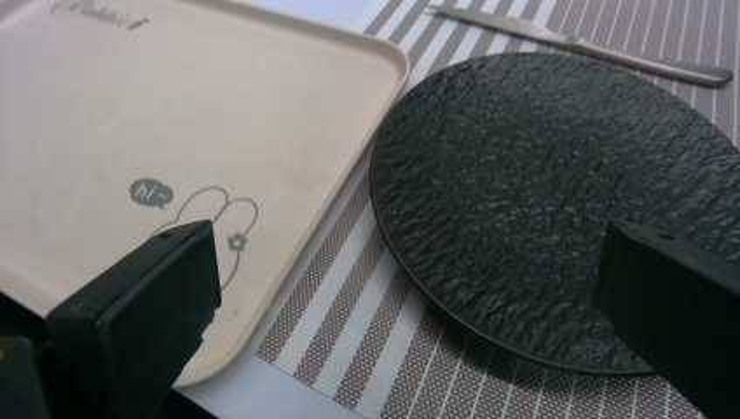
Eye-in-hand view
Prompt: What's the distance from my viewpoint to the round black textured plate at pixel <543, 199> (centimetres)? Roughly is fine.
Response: Around 22 cm.

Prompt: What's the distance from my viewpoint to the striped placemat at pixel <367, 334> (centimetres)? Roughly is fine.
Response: Around 19 cm.

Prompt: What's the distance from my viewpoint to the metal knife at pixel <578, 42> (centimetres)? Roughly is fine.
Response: Around 30 cm.

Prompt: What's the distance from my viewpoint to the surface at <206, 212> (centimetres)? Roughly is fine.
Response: Around 23 cm.

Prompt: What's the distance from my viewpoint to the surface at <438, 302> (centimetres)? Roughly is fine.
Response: Around 18 cm.

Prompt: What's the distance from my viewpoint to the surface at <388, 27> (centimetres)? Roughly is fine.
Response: Around 32 cm.

